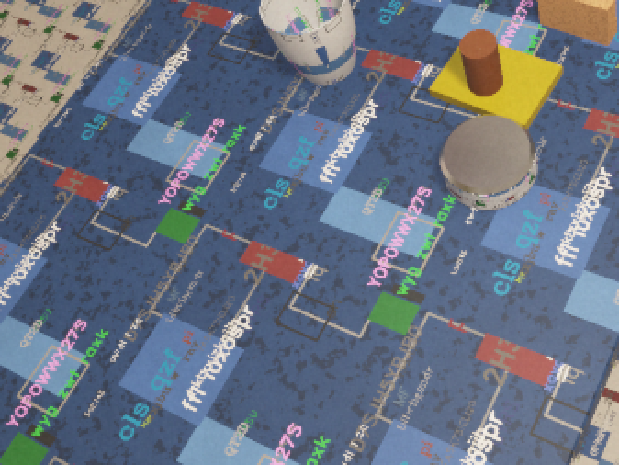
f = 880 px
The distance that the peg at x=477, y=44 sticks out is 5.6 cm.
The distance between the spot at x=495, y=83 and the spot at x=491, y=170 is 10.2 cm.
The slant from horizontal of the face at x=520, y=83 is 0°.
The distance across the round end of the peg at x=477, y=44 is 3.5 cm.
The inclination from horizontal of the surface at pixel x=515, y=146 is 0°.
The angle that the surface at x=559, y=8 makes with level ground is 90°.
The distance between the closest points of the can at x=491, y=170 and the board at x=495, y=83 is 1.0 cm.
